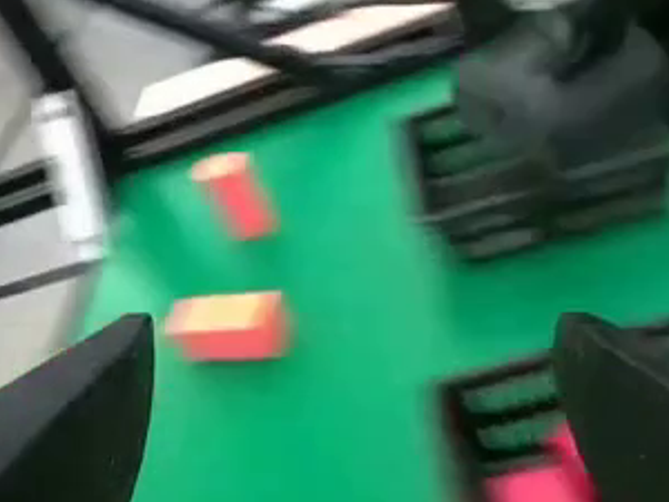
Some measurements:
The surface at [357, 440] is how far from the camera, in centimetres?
The depth is 36.4 centimetres.

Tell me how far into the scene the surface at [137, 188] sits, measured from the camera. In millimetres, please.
The depth is 616 millimetres.

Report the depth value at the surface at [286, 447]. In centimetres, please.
The surface at [286, 447] sits about 37.5 centimetres away.

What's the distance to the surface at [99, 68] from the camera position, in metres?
It's 2.999 metres away.

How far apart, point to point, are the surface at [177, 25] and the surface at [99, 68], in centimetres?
My estimate is 266.9 centimetres.

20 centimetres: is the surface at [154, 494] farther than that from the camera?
yes

